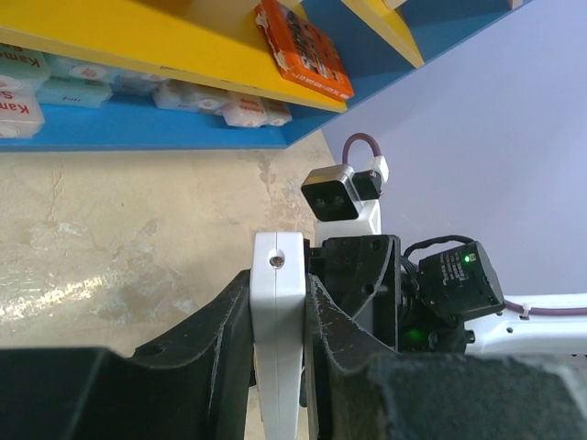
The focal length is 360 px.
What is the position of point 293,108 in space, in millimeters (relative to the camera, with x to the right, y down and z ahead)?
(-10, -202, 630)

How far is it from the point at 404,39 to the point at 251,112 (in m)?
0.213

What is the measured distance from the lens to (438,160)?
755 millimetres

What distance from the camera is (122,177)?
37.2 centimetres

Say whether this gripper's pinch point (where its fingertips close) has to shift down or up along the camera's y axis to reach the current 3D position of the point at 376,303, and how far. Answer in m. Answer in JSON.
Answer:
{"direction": "down", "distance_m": 0.032}

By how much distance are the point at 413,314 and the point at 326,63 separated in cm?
36.9

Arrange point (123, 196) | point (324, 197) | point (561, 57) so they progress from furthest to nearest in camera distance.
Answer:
point (561, 57)
point (123, 196)
point (324, 197)

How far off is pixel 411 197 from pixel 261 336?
722 mm

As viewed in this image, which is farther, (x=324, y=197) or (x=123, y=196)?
(x=123, y=196)

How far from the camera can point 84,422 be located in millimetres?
35

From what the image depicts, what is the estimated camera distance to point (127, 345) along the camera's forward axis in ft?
1.035

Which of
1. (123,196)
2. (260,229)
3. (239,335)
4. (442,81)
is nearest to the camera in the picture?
(239,335)

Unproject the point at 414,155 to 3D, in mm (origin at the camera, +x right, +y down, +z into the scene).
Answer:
(250, -147, 777)

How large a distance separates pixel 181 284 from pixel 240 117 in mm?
233

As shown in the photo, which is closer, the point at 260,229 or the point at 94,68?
the point at 94,68

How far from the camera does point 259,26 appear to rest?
0.425 m

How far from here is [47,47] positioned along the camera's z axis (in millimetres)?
207

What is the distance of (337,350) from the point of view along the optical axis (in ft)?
0.242

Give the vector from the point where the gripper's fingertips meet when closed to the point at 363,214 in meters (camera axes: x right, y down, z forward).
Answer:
(0.059, -0.031, 0.135)

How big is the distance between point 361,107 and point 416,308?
0.612 meters

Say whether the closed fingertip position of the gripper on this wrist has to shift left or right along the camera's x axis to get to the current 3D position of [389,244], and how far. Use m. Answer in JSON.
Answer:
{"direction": "right", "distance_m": 0.070}

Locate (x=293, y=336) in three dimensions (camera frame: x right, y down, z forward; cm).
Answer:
(-0.2, 4.2, 13.2)

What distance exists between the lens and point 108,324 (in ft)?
1.011

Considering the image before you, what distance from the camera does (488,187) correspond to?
717 mm

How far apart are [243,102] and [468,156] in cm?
48.5

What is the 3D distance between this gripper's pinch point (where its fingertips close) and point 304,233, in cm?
47.3

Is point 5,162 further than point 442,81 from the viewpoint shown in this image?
No
